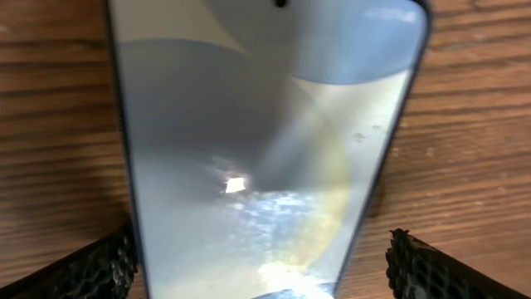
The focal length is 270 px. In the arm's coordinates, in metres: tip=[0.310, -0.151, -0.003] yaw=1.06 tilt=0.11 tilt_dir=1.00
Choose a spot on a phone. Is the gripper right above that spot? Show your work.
Phone: pixel (264, 82)
Spot straight below the gripper: (262, 241)
Error right in the image ≈ 0.000 m
Error up in the image ≈ 0.056 m
Image right, in the arm's axes = (cos(yaw), sin(yaw)) = (cos(1.06), sin(1.06)) = (0.489, 0.872)
Image up, in the arm's axes = (-sin(yaw), cos(yaw)) = (-0.872, 0.489)
Move = error right · image right + error up · image up = 0.000 · (0.489, 0.872) + 0.056 · (-0.872, 0.489) = (-0.049, 0.027) m
New position = tip + move = (0.310, -0.151) + (-0.049, 0.027) = (0.261, -0.124) m
Distance to move = √((-0.049)² + 0.027²) = 0.056 m
Lined up (within 0.02 m)? 0.056 ≥ 0.02, so no
